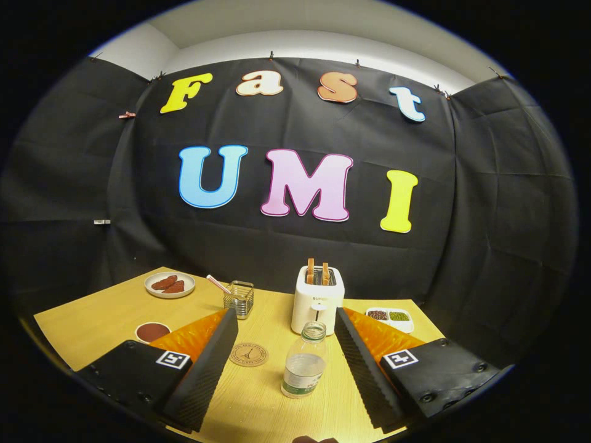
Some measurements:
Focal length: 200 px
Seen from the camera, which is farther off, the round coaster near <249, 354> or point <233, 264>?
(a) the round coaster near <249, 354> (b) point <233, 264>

(b) point <233, 264>

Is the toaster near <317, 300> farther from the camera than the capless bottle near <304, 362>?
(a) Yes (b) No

(a) Yes

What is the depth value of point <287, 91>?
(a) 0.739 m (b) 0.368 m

(a) 0.739 m

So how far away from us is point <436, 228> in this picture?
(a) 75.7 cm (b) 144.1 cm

(a) 75.7 cm

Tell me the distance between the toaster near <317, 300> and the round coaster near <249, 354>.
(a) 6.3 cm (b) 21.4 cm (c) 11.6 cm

(b) 21.4 cm

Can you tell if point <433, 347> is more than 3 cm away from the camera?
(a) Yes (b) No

(a) Yes

